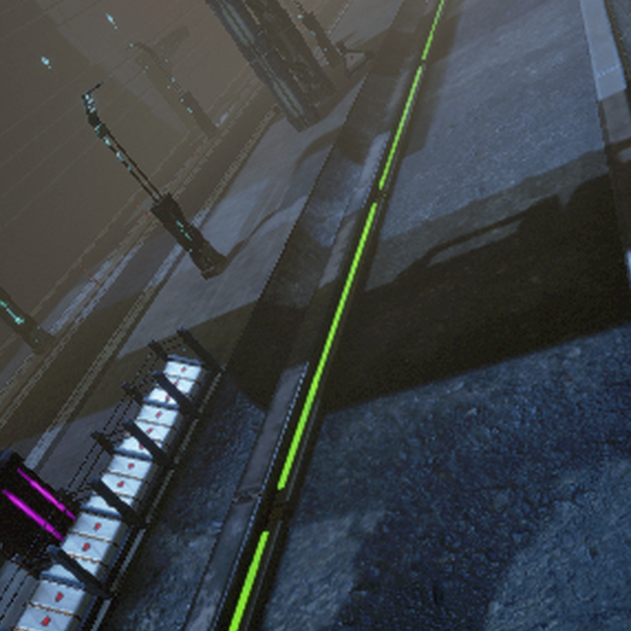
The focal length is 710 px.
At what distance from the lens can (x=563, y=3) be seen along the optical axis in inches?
898

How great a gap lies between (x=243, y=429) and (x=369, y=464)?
320 centimetres

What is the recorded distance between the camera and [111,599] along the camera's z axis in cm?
1107

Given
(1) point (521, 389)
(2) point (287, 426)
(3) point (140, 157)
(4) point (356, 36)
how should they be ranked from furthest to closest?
(3) point (140, 157) → (4) point (356, 36) → (2) point (287, 426) → (1) point (521, 389)

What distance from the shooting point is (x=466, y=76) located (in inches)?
905

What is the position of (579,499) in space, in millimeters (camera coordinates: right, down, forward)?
(3265, 2236, 8813)

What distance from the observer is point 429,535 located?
9823 mm

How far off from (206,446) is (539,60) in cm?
1490

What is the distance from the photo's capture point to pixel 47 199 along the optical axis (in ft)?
102

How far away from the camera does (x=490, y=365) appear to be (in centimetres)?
1161

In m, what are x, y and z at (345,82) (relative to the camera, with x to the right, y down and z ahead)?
(1.23, -9.33, 27.40)

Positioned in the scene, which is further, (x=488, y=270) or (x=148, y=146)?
(x=148, y=146)

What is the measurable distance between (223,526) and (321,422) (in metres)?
2.74

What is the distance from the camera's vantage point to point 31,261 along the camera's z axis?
29693 millimetres

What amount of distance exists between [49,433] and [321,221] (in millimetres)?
8694

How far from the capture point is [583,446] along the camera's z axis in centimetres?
933

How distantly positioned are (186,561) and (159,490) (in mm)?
1328

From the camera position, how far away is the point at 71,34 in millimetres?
35544

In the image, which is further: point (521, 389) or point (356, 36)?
point (356, 36)

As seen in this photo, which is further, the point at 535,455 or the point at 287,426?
the point at 287,426

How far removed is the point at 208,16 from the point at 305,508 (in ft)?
139

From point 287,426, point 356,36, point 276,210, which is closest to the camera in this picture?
point 287,426

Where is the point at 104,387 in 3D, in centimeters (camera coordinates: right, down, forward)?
(-519, 171, 1786)
